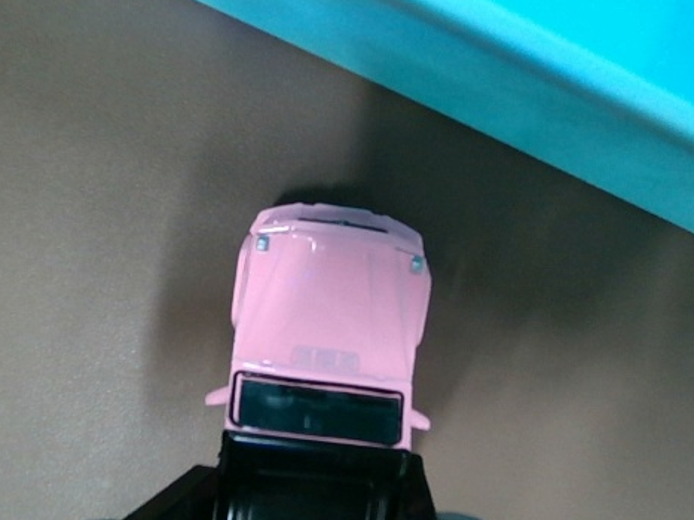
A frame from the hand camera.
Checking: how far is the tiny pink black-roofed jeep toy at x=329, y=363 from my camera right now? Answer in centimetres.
I'd say 13.9 cm.

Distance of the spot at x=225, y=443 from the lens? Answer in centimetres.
Close to 13.2 cm.

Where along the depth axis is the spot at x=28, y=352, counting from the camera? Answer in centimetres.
It's roughly 16.8 cm from the lens.

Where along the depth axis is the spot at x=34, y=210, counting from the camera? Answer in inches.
Maybe 6.4 in.

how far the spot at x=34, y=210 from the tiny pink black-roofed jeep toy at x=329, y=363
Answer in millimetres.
Roughly 96 mm.

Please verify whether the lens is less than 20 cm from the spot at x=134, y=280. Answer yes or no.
Yes.

